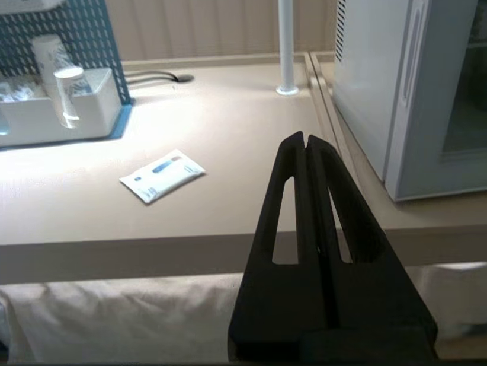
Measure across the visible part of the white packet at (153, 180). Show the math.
Physical size: about 11.8 cm
Opposite edges: (133, 191), (192, 160)
Apparent size = sqrt((192 - 133)^2 + (191 - 160)^2) = 67 px
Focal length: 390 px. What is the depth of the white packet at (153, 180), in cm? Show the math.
Distance from the camera = focal length * physical size / apparent size = 390 * 11.8 / 67 = 68.7 cm
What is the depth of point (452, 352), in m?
0.905
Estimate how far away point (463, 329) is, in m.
0.910
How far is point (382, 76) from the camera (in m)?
0.596
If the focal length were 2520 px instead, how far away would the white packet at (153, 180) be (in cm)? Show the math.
Distance from the camera = focal length * physical size / apparent size = 2520 * 11.8 / 67 = 443.8 cm
